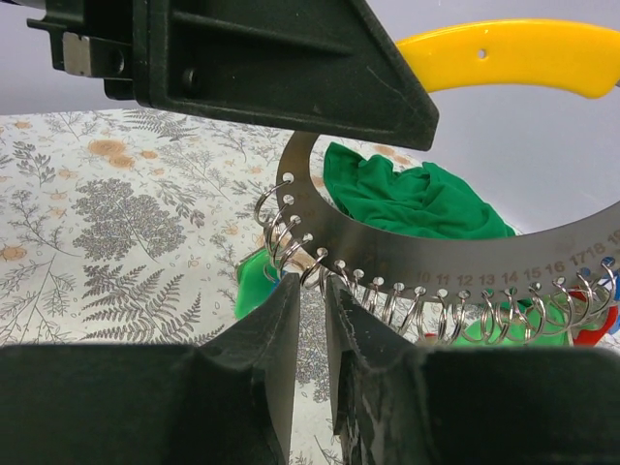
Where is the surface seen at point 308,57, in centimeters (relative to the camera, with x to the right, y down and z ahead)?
(-0.1, -5.0, 10.6)

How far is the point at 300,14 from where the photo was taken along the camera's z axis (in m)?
0.102

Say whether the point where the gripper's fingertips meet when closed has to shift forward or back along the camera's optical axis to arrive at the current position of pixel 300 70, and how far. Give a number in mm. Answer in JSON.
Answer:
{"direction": "back", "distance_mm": 42}

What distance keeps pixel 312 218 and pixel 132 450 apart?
11.4 cm

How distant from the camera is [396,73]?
0.349 ft

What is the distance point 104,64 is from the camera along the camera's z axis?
9.2 cm

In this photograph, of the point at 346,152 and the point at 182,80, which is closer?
the point at 182,80

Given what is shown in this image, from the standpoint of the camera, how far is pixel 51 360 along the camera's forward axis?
0.034 m

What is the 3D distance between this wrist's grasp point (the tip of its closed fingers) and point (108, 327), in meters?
0.236

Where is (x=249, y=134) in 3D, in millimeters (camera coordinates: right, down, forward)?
(-105, -168, 622)

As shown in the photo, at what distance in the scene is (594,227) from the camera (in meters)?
0.132

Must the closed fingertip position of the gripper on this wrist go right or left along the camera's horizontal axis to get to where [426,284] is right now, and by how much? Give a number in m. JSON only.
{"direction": "right", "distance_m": 0.044}

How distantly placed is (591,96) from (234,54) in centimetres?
10.2

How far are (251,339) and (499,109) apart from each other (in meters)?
0.612

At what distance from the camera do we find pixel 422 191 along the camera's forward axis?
20.01 inches

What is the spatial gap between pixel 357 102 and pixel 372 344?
6.9 cm

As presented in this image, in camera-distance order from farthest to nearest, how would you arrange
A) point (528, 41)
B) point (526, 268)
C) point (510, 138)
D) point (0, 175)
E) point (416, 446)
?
point (510, 138)
point (0, 175)
point (526, 268)
point (528, 41)
point (416, 446)

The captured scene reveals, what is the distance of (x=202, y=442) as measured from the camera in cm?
3.6

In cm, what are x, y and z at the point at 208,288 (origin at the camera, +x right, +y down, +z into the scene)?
(-10.0, 4.9, 36.1)

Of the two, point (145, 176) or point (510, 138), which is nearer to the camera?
point (145, 176)

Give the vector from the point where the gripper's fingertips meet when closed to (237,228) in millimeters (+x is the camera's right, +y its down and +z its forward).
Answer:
(-86, -29, 287)

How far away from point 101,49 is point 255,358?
0.267ft

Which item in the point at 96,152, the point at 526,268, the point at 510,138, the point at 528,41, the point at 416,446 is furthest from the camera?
the point at 510,138

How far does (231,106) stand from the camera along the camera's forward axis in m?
0.110

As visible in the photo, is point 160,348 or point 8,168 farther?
point 8,168

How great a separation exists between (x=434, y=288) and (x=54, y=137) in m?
0.548

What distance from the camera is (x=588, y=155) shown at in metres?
0.501
